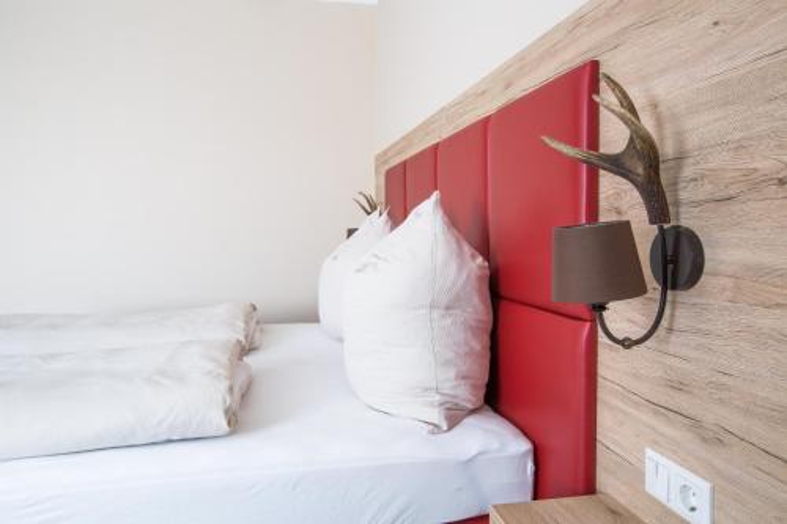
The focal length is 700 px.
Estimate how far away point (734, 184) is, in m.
0.927
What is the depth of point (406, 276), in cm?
141.0
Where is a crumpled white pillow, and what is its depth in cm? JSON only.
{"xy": [421, 321], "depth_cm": 139.5}
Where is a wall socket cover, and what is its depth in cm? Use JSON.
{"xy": [679, 488], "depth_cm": 102.0}
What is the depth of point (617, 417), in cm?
115.8
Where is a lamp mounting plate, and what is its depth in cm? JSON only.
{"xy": [679, 257], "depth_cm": 101.5}
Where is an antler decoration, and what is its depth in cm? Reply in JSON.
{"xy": [630, 156], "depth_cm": 100.8}
